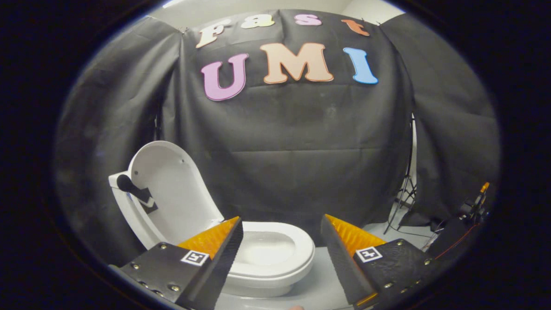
Find the distance between the open bowl at x=264, y=248 and the camera. Reply in plain English. The depth at the open bowl at x=264, y=248 is 49.4 cm.
Find the distance between the spot at pixel x=228, y=148 and the camera. Reply in plain English. The depth at the spot at pixel x=228, y=148 is 79.7 cm.
Find the distance between the spot at pixel x=233, y=214 and the camera. Reply in plain English. The depth at the spot at pixel x=233, y=214 is 84.6 cm.
Find the distance between the white toilet at x=278, y=267 and the camera. Reply in plain English. The depth at the white toilet at x=278, y=267 is 28.6 cm.
Find the distance between the spot at pixel x=403, y=143 and the camera. Reply in plain English. The depth at the spot at pixel x=403, y=143 is 68.0 cm.
Find the distance between the spot at pixel x=298, y=127 and the camera. Reply in plain English. The depth at the spot at pixel x=298, y=127 is 72.6 cm.
i need the depth for the spot at pixel x=210, y=75
Reply in plain English. Relative to the camera, the spot at pixel x=210, y=75 sits at a depth of 76.5 cm.
distance camera the spot at pixel x=313, y=152
Reply in plain English. Seen from the camera, the spot at pixel x=313, y=152 lies at a depth of 71.8 cm.
